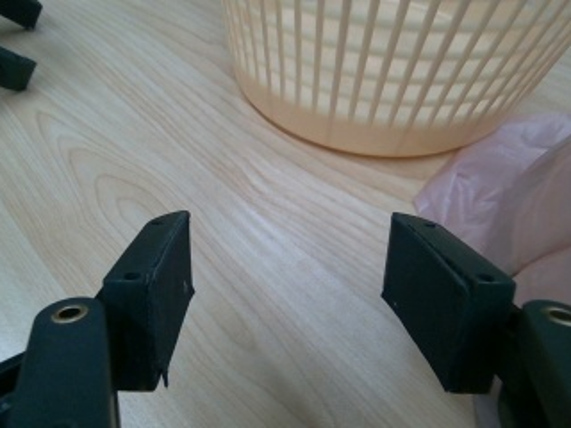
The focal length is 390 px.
Input: How far does the surface at 425,239 lie from the point of view of this shot? [centimetres]
Output: Close to 8.9 centimeters.
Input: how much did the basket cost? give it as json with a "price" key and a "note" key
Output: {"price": null, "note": "can't tell the price from a photo"}
Input: Need depth of the basket seen at 404,81 from the camera. [centimetres]
Output: It's about 16.9 centimeters away.
Input: Would you say the surface at 136,225 is behind the surface at 195,368, depth-wise, from the camera's view? Yes or no?
Output: yes
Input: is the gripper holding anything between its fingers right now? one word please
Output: no
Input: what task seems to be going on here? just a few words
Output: maybe putting a pink bag in a basket
